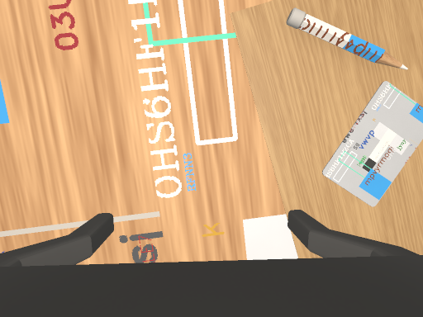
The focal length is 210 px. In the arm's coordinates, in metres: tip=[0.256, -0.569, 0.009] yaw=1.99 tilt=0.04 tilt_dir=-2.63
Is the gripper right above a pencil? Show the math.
Pencil: pixel (341, 39)
Going straight down, the gripper lands at: (202, 197)
Gap right in the picture ≈ 0.097 m
Gap up in the picture ≈ 0.115 m
Picture right, in the arm's axes = (cos(yaw), sin(yaw)) = (cos(1.99), sin(1.99)) = (-0.407, 0.913)
Picture up, in the arm's axes = (-sin(yaw), cos(yaw)) = (-0.913, -0.407)
Move = gap right · picture right + gap up · picture up = 0.097 · (-0.407, 0.913) + 0.115 · (-0.913, -0.407) = (-0.144, 0.042) m
New position = tip + move = (0.256, -0.569) + (-0.144, 0.042) = (0.112, -0.527) m
Length of the move = √((-0.144)² + 0.042²) = 0.150 m
Lined up (within 0.02 m)? 0.150 ≥ 0.02, so no
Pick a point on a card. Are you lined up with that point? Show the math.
Card: pixel (378, 144)
Going straight down, the gripper lands at: (202, 197)
Gap right in the picture ≈ 0.138 m
Gap up in the picture ≈ 0.041 m
Picture right, in the arm's axes = (cos(yaw), sin(yaw)) = (cos(1.99), sin(1.99)) = (-0.407, 0.913)
Picture up, in the arm's axes = (-sin(yaw), cos(yaw)) = (-0.913, -0.407)
Move = gap right · picture right + gap up · picture up = 0.138 · (-0.407, 0.913) + 0.041 · (-0.913, -0.407) = (-0.094, 0.109) m
New position = tip + move = (0.256, -0.569) + (-0.094, 0.109) = (0.162, -0.460) m
Length of the move = √((-0.094)² + 0.109²) = 0.144 m
Lined up (within 0.02 m)? 0.144 ≥ 0.02, so no
